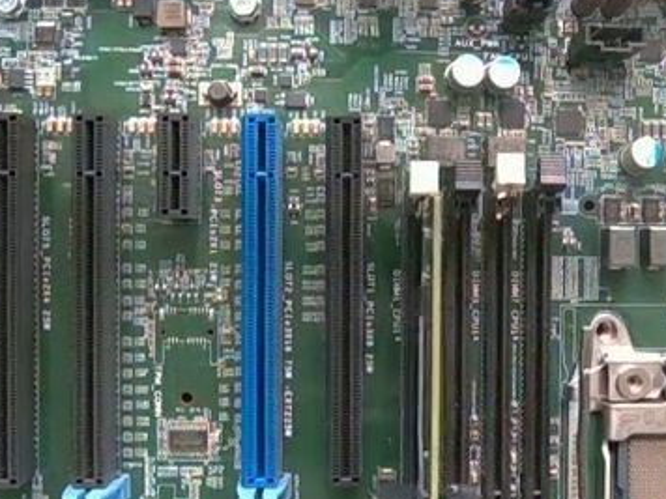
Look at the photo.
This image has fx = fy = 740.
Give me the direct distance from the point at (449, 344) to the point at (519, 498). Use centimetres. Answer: ~4.4 cm
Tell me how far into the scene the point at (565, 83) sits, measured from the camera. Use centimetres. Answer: ~18.9 cm
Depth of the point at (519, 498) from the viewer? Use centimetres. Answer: ~18.5 cm
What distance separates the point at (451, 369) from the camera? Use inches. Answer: ~7.3 in
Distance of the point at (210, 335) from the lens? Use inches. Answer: ~7.5 in
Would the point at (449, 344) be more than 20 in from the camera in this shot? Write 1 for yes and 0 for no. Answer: 0
